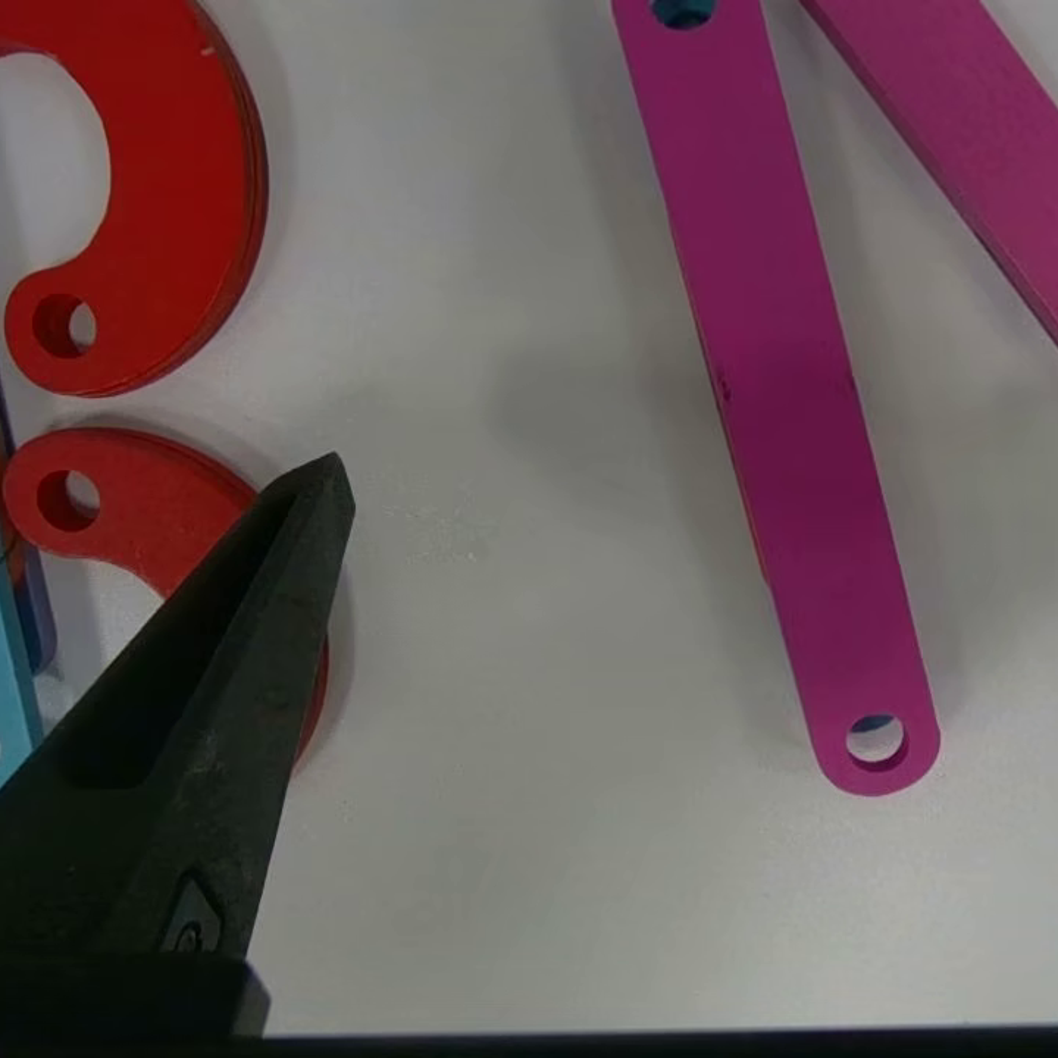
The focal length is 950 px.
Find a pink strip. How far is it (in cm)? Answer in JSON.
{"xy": [726, 159], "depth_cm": 13.2}
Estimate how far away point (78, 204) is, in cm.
14.5
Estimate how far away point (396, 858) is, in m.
0.164
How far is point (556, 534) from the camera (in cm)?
15.3
